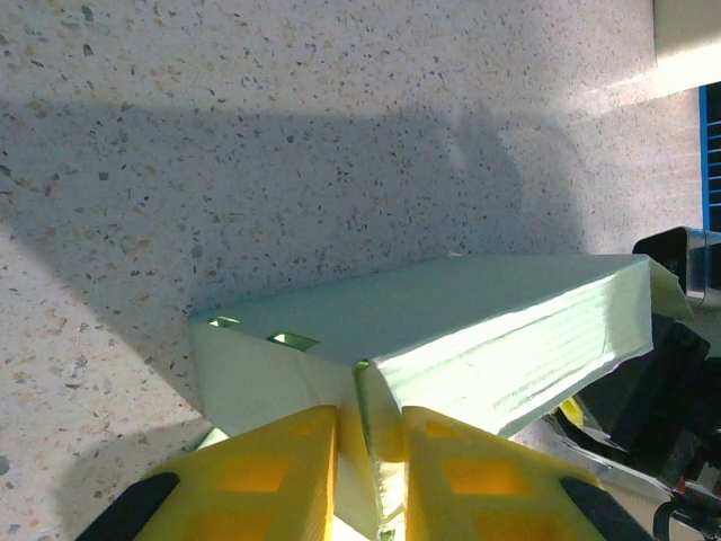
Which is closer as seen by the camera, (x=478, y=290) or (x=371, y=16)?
(x=478, y=290)

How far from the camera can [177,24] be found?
0.158 meters

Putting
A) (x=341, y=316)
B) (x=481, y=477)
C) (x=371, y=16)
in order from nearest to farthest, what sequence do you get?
(x=481, y=477), (x=341, y=316), (x=371, y=16)

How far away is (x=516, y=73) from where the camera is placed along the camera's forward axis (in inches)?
11.55

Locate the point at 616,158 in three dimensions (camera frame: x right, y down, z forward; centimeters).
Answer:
(23.2, -10.1, 39.4)

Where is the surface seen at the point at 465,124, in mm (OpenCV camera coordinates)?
(63, -86, 260)

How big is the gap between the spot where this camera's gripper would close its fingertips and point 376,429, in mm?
6

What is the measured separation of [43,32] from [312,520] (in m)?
0.159

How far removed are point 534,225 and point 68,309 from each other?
27.8 cm

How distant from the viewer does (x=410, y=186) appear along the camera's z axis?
232mm

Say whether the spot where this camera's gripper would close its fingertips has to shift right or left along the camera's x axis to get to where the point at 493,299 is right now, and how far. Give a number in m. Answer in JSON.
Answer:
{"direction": "right", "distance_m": 0.038}

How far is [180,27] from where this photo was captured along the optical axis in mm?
159

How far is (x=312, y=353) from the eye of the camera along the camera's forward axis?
0.319 feet

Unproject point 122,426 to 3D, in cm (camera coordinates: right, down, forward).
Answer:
(-8.1, 5.3, 14.7)

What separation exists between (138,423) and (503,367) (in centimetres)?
12.3

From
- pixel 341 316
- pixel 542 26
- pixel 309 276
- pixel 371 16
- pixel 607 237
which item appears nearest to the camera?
pixel 341 316

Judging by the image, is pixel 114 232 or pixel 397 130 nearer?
pixel 114 232

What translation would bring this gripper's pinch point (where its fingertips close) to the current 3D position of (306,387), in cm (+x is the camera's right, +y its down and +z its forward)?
(-1.4, -0.7, 0.8)

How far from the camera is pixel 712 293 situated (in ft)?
0.691

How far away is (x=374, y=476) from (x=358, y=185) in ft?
0.482

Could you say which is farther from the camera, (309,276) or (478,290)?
(309,276)

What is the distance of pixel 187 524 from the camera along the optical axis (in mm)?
55

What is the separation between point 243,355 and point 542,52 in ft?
1.017

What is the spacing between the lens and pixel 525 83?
300mm

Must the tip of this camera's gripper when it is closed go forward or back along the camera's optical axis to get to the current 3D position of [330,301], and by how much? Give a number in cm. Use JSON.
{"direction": "forward", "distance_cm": 6.0}

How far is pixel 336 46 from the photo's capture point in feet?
0.661
